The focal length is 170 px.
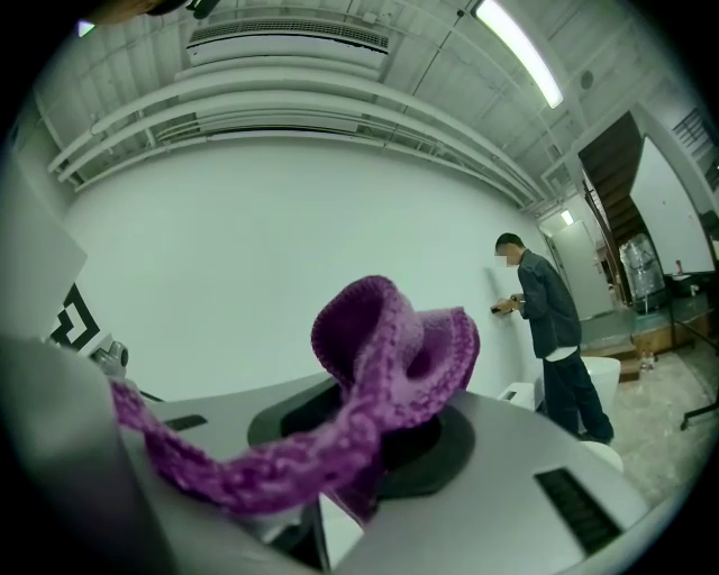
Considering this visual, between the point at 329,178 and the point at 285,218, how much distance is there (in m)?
0.45

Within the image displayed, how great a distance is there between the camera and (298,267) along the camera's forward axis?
0.75 metres

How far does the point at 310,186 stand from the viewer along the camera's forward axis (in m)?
0.94

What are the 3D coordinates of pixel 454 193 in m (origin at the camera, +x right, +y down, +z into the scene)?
(0.911, -0.920, 1.438)

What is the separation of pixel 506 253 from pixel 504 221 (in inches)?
44.81

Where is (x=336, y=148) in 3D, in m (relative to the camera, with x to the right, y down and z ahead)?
(-0.208, -1.120, 1.150)

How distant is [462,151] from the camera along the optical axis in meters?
1.25

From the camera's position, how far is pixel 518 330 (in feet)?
3.60

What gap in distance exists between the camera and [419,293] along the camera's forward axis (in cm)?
90.2

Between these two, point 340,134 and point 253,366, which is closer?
point 253,366

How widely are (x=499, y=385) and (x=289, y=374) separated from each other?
4.226 ft

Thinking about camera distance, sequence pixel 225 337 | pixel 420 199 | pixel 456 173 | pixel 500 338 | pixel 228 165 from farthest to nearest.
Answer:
pixel 456 173 > pixel 420 199 > pixel 500 338 > pixel 228 165 > pixel 225 337

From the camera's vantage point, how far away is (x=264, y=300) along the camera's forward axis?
0.66 metres

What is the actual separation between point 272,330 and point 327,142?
58.72 inches

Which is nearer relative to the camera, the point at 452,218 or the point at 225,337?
the point at 225,337

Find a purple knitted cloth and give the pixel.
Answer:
(389, 347)

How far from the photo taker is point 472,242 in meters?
1.24

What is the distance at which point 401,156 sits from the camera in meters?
1.40
